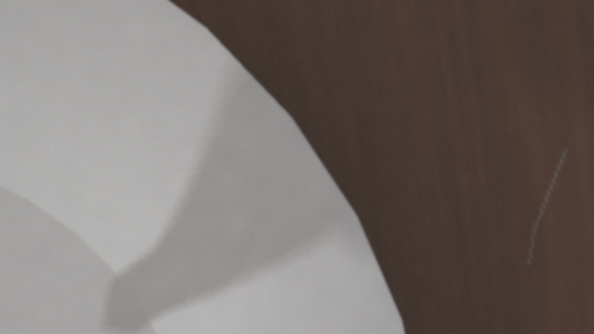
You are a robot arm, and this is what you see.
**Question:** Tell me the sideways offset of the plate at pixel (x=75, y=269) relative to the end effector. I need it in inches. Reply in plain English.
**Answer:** Roughly 1.5 inches left.

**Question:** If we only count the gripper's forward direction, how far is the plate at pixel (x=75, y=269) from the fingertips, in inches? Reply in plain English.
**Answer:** Approximately 1.2 inches.

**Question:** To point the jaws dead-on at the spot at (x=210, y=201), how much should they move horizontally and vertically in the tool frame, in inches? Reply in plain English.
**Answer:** 0.3 inches left and 2.1 inches up should do it.

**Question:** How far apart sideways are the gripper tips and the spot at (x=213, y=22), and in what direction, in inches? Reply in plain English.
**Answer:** That's 0.3 inches left.

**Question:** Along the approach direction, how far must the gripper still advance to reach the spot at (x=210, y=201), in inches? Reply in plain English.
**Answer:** I'd say 0.8 inches.

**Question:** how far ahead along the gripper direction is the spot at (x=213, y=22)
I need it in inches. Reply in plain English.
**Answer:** About 1.6 inches.

